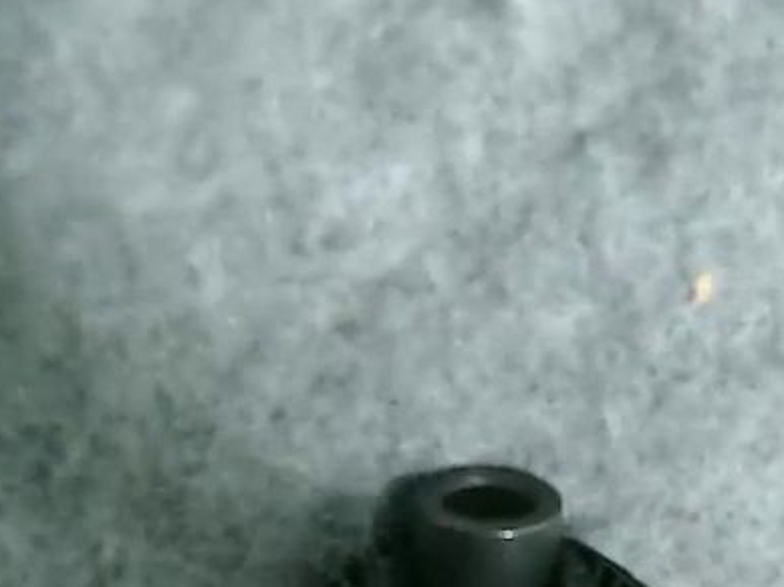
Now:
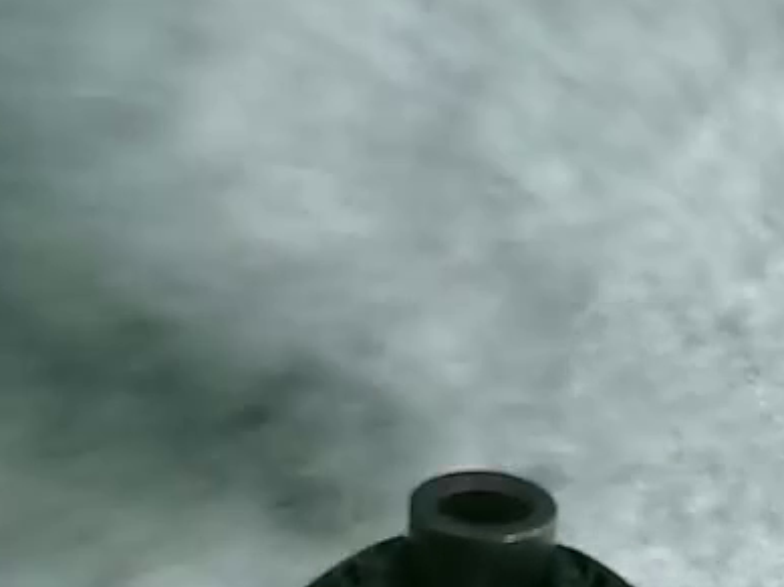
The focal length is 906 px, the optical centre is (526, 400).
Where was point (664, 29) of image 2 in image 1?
[761, 460]
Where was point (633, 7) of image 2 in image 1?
[724, 445]
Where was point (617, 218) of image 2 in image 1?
out of view
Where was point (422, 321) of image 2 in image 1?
out of view
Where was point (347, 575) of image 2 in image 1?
on the gripper
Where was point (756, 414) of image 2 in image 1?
out of view
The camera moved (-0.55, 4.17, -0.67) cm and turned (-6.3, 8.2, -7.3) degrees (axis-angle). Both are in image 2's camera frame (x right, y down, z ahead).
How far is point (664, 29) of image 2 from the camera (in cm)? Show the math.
Same point in image 1: (761, 460)
Lens distortion: small
Without the rotation = (761, 460) rotated by (6.3, -8.2, 7.3) degrees = (624, 381)
Shift in y = 381 - 29 = 352 px
Pixels from centre = 381 - 400 = -19 px
Depth = (focal length * move down - pixels from centre * move ahead) / shift = (906 * 4.17 - (-19) * (-0.67)) / 352 = (3778.02 - 12.73) / 352 = 3765.29 / 352 = 10.7 cm
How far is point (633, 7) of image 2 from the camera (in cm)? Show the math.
Same point in image 1: (724, 445)
Lens distortion: small
Without the rotation = (724, 445) rotated by (6.3, -8.2, 7.3) degrees = (591, 362)
Shift in y = 362 - 7 = 355 px
Pixels from centre = 362 - 400 = -38 px
Depth = (focal length * move down - pixels from centre * move ahead) / shift = (906 * 4.17 - (-38) * (-0.67)) / 355 = (3778.02 - 25.46) / 355 = 3752.56 / 355 = 10.6 cm
